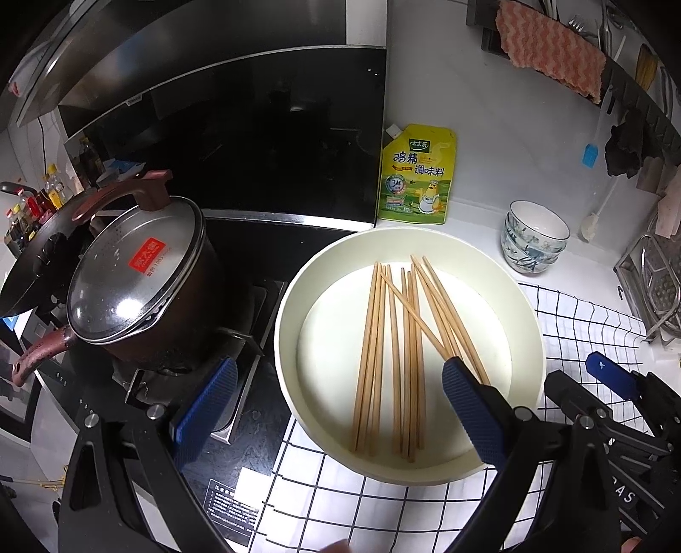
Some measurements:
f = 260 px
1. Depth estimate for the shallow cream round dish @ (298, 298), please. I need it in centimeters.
28.5 centimeters
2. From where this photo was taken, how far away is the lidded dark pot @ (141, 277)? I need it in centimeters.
17.2 centimeters
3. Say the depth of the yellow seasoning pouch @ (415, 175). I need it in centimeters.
40.3 centimeters
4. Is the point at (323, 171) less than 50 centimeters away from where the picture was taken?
yep
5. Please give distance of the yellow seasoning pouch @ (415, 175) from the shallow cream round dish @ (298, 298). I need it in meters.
0.292 meters
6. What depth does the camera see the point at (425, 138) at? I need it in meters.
0.362 meters
